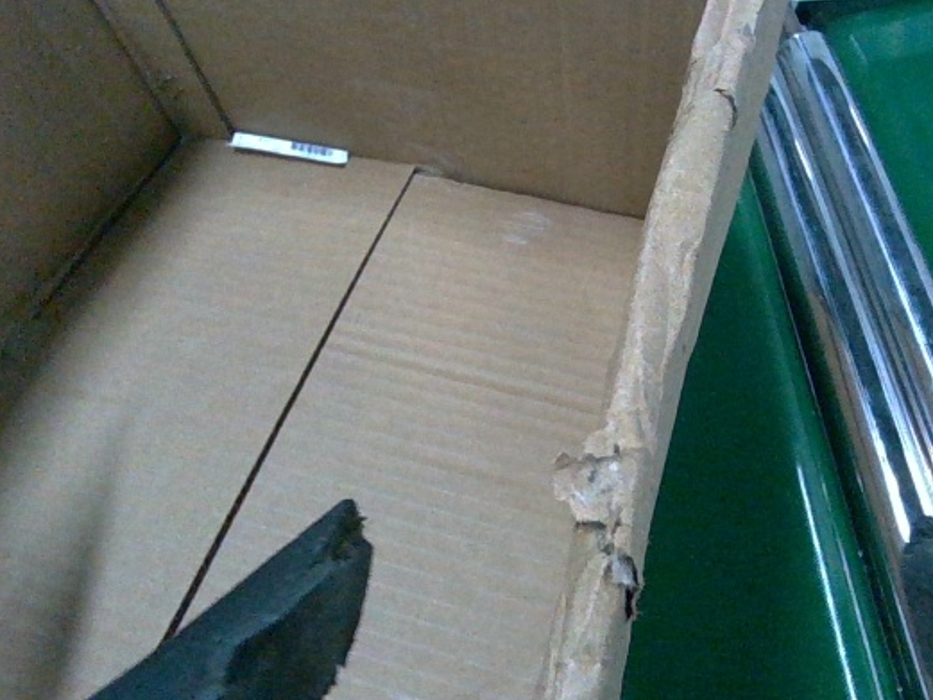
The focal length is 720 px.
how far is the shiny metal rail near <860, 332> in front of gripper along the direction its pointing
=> 21.7 centimeters forward.
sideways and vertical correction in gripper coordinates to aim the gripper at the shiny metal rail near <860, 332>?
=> Move 12.2 centimeters right and 8.1 centimeters down.
